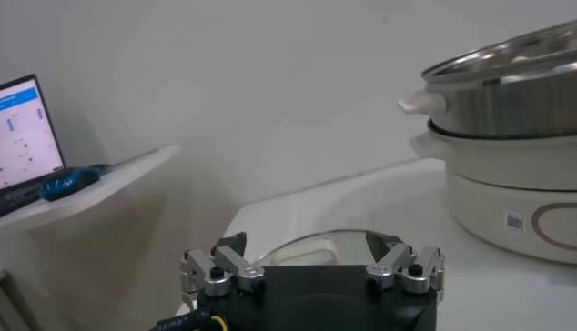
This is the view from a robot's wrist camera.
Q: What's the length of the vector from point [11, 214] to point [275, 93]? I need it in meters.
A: Straight line: 0.526 m.
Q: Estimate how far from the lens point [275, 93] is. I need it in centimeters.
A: It's about 70.4 cm away.
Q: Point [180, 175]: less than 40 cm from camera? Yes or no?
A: No
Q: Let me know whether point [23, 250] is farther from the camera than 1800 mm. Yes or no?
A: No
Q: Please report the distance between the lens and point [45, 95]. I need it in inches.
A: I'd estimate 30.9 in.
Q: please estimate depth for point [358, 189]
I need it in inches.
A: 25.4 in.
